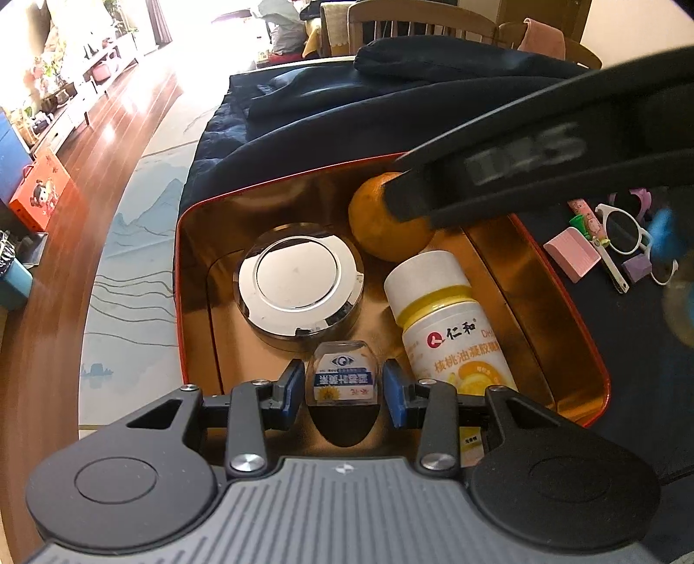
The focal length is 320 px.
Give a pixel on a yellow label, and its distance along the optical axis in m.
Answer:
(446, 321), 0.143 m

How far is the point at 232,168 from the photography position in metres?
0.245

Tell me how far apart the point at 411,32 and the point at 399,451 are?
1.065 metres

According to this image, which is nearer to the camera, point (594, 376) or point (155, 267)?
point (594, 376)

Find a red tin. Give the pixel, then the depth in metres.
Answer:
(180, 260), 0.152 metres

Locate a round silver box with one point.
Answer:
[299,282]

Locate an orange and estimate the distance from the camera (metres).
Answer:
[382,226], 0.168 metres

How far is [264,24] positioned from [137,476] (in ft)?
9.684

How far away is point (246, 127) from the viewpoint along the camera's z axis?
0.310 m

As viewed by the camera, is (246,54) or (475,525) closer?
(475,525)

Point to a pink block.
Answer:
[570,254]

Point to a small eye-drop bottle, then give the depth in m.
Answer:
(342, 372), 0.141 m

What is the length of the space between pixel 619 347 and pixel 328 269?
0.750 feet

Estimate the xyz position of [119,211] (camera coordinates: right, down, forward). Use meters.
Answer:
(-0.220, -0.076, 0.258)

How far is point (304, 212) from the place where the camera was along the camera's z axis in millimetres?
204

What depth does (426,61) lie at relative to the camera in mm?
332

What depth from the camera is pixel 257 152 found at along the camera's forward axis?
9.73 inches

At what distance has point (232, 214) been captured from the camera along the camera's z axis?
18.3 cm

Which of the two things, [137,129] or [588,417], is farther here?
[137,129]

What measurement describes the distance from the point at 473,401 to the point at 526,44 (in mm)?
1121

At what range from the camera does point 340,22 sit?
1328 mm

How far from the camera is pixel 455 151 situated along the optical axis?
59mm

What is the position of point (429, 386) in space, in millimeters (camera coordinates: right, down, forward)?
(29, 33, 102)
